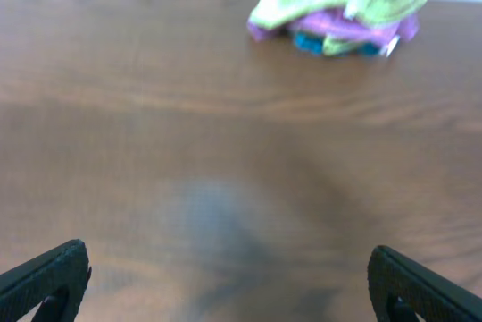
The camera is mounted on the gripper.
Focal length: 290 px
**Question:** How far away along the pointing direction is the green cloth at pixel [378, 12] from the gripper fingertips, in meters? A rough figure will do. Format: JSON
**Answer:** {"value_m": 0.31}

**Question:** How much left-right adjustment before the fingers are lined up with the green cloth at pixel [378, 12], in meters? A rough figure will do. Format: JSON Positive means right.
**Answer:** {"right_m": 0.18}

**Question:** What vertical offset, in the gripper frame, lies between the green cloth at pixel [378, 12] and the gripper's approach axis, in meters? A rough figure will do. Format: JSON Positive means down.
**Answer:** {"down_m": -0.09}

